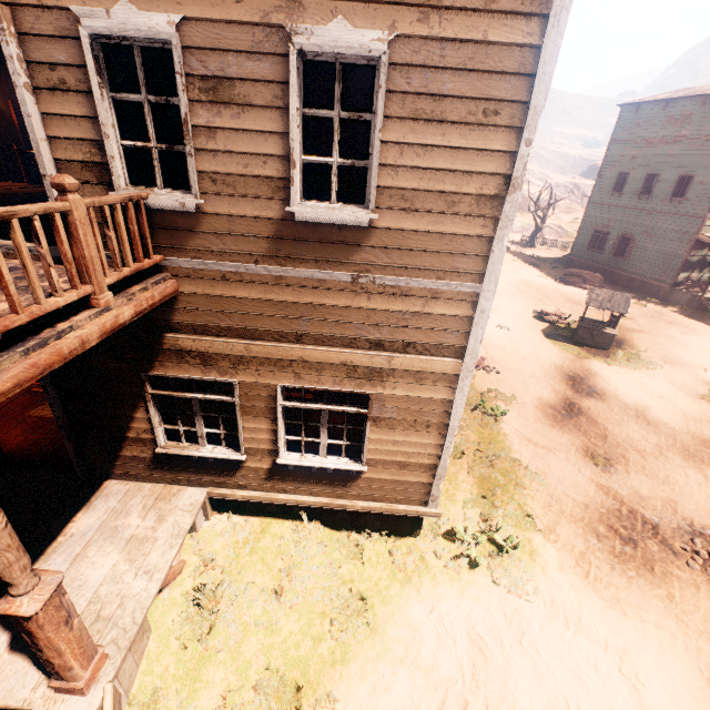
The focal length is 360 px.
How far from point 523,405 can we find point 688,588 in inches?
215

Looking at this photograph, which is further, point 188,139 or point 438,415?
point 438,415

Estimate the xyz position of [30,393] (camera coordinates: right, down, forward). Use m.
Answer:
(-7.61, 0.90, 8.32)

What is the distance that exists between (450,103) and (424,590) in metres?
6.96

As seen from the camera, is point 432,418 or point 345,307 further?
point 432,418

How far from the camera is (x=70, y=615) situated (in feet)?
11.7

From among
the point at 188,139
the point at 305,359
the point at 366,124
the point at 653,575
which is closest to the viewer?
the point at 188,139

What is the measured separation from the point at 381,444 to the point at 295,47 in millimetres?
4997

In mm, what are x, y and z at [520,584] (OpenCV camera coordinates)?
(2869, 3963, 6141)

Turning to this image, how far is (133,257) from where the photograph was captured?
4.41m

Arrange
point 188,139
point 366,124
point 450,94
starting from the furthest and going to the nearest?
1. point 366,124
2. point 188,139
3. point 450,94

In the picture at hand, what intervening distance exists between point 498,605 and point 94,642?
19.0ft

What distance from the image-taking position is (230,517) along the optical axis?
6.48 metres

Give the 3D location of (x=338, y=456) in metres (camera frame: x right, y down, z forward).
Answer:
(-0.27, 1.70, 5.93)

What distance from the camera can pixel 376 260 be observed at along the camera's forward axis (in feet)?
14.1

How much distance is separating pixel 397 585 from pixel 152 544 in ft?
13.1

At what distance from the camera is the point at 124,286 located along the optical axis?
3.98m

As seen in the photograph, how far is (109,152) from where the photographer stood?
12.6 ft

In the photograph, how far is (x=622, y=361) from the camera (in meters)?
14.4

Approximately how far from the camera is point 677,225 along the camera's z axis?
854 inches

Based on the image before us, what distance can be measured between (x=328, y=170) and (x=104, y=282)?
921 cm

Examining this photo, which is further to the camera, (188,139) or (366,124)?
(366,124)

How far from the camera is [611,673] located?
5.18 meters
